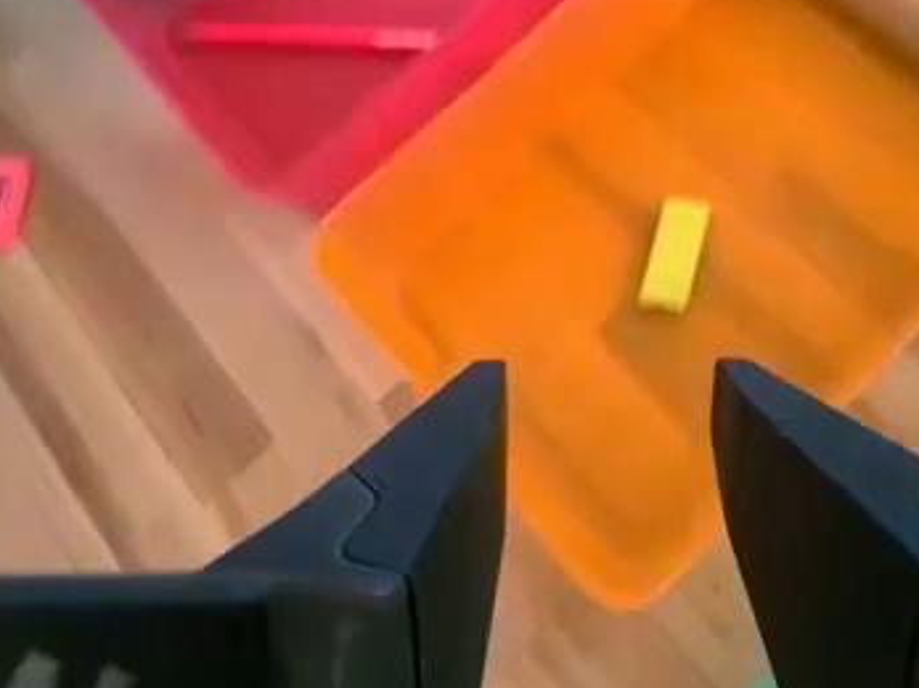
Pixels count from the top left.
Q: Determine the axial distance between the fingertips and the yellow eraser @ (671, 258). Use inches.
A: Looks like 9.8 in.
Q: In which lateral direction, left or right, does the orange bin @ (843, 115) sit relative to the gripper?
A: Pretty sure it's right.
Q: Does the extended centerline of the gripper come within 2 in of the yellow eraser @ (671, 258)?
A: Nope
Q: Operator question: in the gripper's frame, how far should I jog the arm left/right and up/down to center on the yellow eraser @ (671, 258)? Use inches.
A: Move 1.8 in to the right and 3.0 in down.
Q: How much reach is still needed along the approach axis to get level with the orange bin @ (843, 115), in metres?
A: That'd be 0.283 m.
